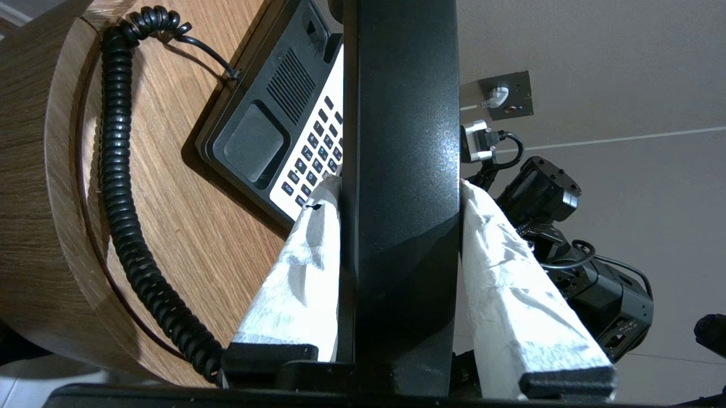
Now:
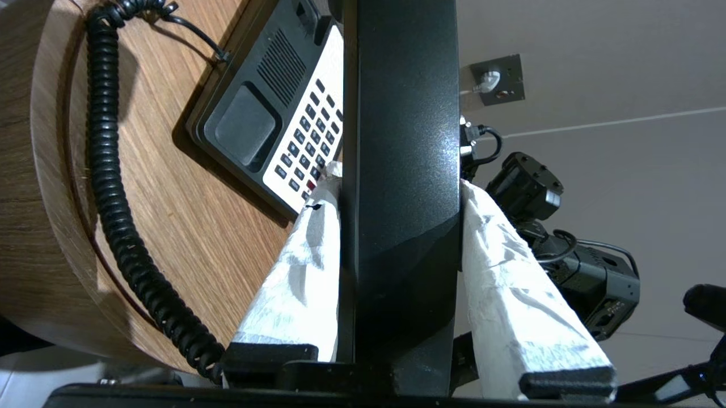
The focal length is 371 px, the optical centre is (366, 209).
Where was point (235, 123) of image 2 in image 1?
[244, 141]
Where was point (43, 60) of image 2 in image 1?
[59, 81]
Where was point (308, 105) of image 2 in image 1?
[317, 122]
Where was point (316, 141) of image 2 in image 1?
[324, 158]
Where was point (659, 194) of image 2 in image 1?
[669, 212]
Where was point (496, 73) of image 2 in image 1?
[504, 89]
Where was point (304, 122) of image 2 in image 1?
[312, 139]
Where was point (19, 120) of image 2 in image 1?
[34, 140]
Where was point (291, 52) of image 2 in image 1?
[301, 70]
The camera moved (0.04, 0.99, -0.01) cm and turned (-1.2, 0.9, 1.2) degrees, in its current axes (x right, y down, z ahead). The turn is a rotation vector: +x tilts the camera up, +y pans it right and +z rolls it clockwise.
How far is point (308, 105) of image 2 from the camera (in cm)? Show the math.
Same point in image 1: (317, 122)
Lens distortion: small
Corrected for the turn = (317, 122) rotated by (1.2, -0.9, -1.2) degrees = (309, 115)
Parallax in y = 115 - 105 = 10 px
Pixels from centre = 115 - 209 = -94 px
Depth = (focal length × move down - pixels from centre × move ahead) / parallax = (371 × 0.99 - (-94) × (-0.01)) / 10 = (367.29 - 0.94) / 10 = 366.35 / 10 = 36.6 cm
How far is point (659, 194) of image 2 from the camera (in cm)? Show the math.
Same point in image 1: (669, 212)
Lens distortion: small
Corrected for the turn = (669, 212) rotated by (1.2, -0.9, -1.2) degrees = (659, 198)
Parallax in y = 198 - 194 = 4 px, too small to triangulate
Estimated depth ≈ 78.2 cm
